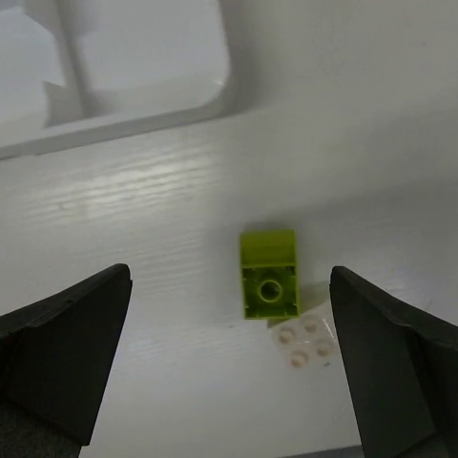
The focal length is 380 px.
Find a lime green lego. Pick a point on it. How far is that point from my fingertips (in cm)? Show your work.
Where the fingertips would meet: pixel (228, 274), depth ≈ 14.9 cm
Lime green lego: pixel (271, 296), depth ≈ 21.1 cm
Forward = object depth - fingertip depth = 21.1 - 14.9 = 6.2 cm
Right of the fingertips ≈ 2.2 cm
Down from the fingertips ≈ 2.0 cm
Total distance = √(forward² + right² + down²) = √(6.2² + 2.2² + 2.0²) = 6.9 cm
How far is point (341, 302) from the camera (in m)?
0.133
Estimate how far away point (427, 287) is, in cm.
22.2
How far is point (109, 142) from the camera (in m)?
0.223
